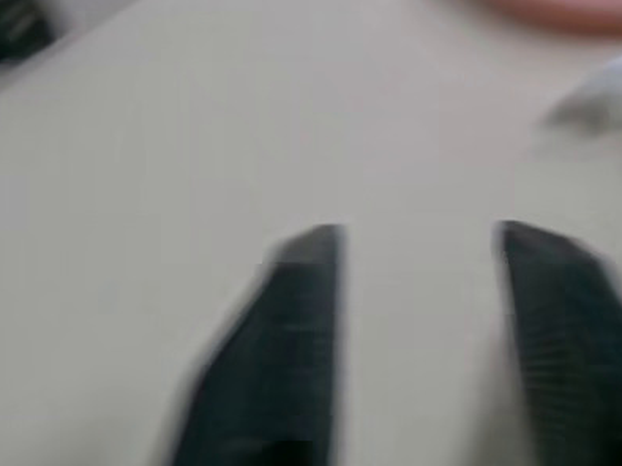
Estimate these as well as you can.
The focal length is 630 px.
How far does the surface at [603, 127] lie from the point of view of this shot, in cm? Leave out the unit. 28.2
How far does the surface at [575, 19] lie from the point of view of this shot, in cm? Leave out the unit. 33.1
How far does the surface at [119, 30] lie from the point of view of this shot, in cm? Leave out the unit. 40.6
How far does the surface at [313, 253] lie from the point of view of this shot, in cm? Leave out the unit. 8.3
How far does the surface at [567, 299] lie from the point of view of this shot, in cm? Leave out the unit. 7.1
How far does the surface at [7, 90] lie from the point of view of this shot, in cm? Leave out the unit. 37.4
